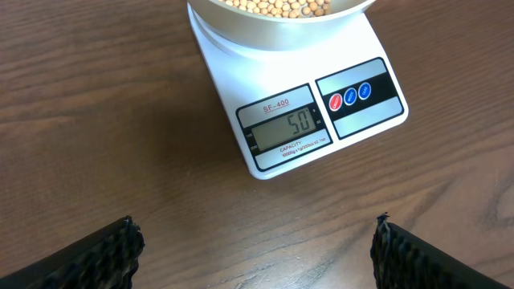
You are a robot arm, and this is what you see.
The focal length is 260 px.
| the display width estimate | 20 millimeters. |
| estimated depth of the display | 217 millimeters. |
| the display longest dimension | 51 millimeters. |
